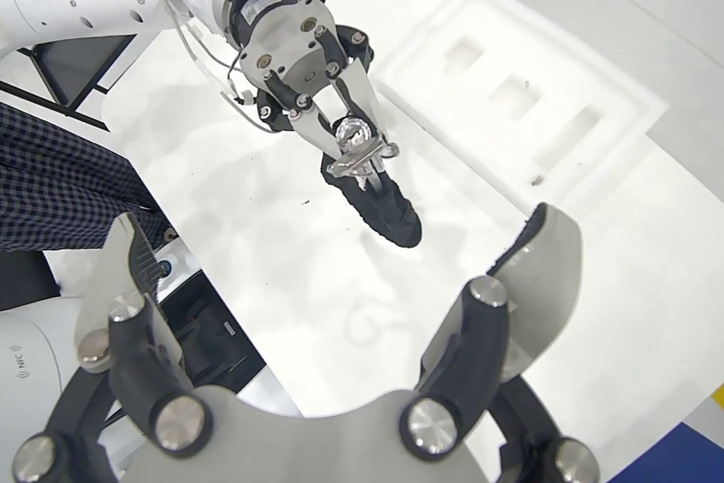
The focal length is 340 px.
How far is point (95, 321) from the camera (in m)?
0.082
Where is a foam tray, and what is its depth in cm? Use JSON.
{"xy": [624, 106], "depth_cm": 38.7}
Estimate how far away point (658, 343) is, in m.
0.372
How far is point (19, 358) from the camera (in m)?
0.342
